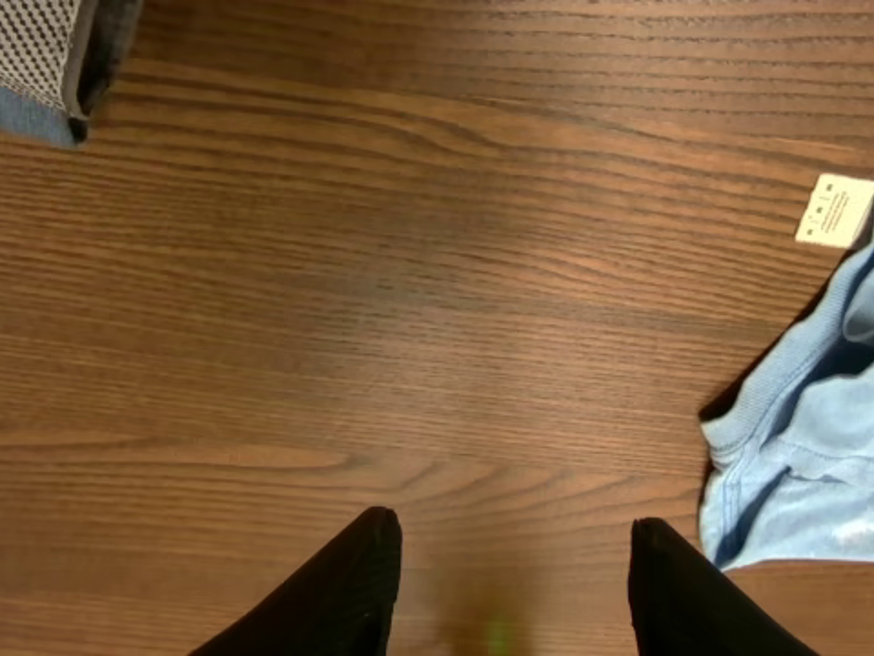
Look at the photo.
Operator: Compared with the spot now at the image centre, does the small white tag @ [834, 217] slip out of the picture later or earlier when the camera turns left?
Robot: Earlier
Operator: Does the right side of the frame lie nearer to the small white tag @ [834, 217] than the left side does?
Robot: Yes
